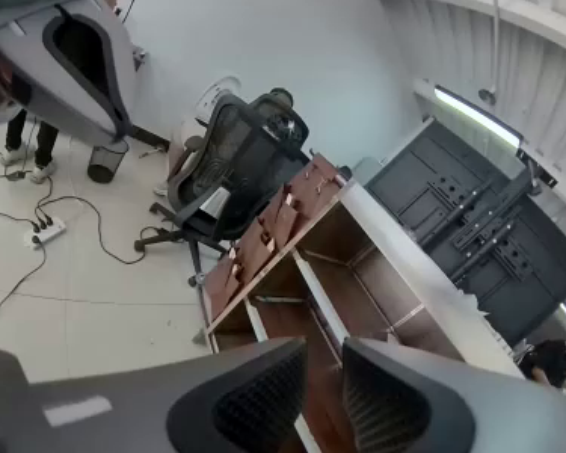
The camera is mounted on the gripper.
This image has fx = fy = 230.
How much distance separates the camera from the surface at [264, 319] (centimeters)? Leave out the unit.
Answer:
87.2
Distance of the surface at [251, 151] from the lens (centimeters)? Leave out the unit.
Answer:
103.6
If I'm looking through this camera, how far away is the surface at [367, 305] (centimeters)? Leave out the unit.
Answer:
86.4
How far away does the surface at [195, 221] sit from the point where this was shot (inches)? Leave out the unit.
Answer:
45.5
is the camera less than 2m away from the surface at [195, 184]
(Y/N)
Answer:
Y.
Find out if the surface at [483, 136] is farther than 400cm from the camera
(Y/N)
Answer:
N.
